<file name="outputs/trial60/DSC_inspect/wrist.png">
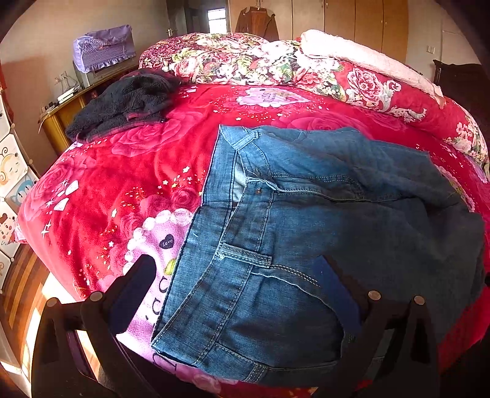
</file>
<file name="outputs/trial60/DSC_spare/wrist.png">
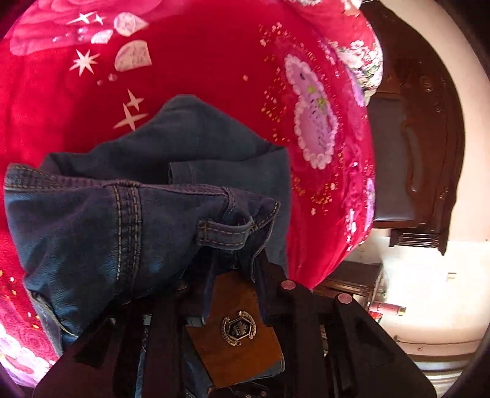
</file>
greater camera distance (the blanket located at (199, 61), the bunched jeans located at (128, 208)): the blanket
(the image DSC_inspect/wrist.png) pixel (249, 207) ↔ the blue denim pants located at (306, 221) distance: 6.8 centimetres
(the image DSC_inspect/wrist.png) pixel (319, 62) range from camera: 44.5 centimetres
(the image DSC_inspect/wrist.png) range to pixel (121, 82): 42.4 centimetres
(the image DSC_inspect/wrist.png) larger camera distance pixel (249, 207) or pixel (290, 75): pixel (290, 75)
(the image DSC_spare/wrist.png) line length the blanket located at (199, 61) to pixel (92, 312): 19.6 centimetres
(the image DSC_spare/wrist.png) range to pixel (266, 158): 17.4 centimetres
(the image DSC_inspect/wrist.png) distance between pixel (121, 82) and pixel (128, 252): 54.4 centimetres
